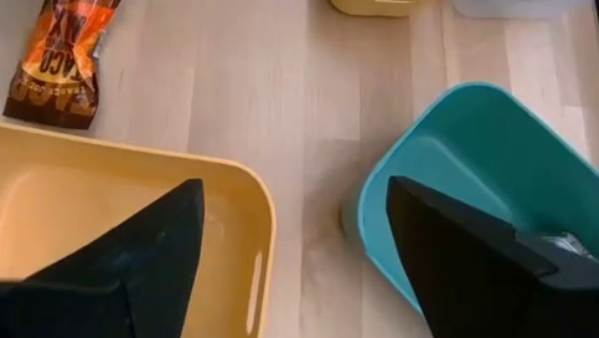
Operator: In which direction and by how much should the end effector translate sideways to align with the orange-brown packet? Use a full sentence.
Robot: In the left-right direction, the orange-brown packet is displaced from the claw by 15.8 centimetres to the left.
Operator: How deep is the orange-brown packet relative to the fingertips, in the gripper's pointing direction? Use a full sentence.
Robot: For the fingertips to be even with the orange-brown packet, the arm must advance 21.4 centimetres.
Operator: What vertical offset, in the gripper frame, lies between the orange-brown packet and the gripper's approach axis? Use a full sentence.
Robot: In the end effector frame, the vertical misalignment between the approach axis and the orange-brown packet is 0.9 centimetres up.
